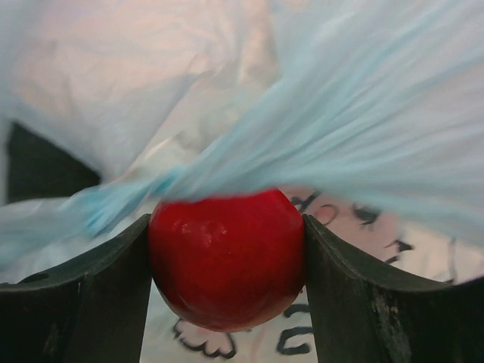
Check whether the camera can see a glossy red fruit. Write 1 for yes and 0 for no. 1
